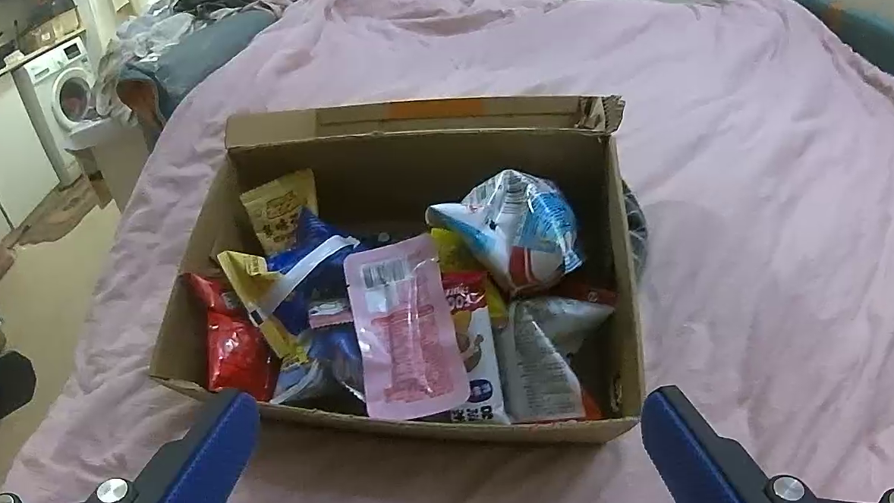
Operator: how far between the red bag at column 234, row 346 and the yellow packet at column 283, row 208
I need it in inches.
Robot: A straight line from the red bag at column 234, row 346 to the yellow packet would be 5 inches long.
Operator: The white-and-blue bag at column 521, row 227 width (inches)?
Robot: The white-and-blue bag at column 521, row 227 is roughly 3 inches across.
Operator: How far does the white-and-blue bag at column 521, row 227 sit from the bed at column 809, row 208 (inches)?
Robot: The vector from the bed to the white-and-blue bag at column 521, row 227 has a length of 15 inches.
Operator: Hey, which is nearer the camera, the bed or the pink flat pouch?
Robot: Of the pink flat pouch and the bed, the one nearer the lens is the pink flat pouch.
